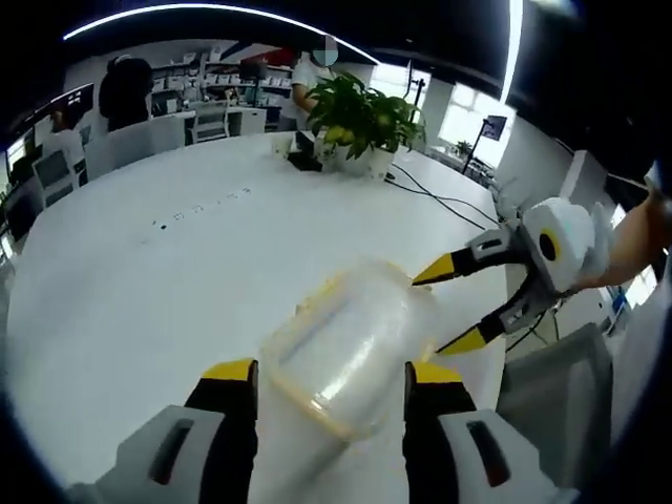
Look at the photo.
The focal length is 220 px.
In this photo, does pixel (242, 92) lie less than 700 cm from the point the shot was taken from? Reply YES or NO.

YES

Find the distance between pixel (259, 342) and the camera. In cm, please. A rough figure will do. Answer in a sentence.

The camera is separated from pixel (259, 342) by 22 cm.

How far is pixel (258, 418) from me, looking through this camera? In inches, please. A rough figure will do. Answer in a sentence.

Pixel (258, 418) sits 6 in from the camera.

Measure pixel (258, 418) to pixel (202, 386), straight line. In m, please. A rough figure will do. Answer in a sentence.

As the crow flies, pixel (258, 418) to pixel (202, 386) is 0.14 m.

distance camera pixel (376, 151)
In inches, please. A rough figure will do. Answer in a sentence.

Pixel (376, 151) has a depth from the camera of 23 in.

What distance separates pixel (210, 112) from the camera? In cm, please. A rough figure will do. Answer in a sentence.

Relative to the camera, pixel (210, 112) sits at a depth of 205 cm.

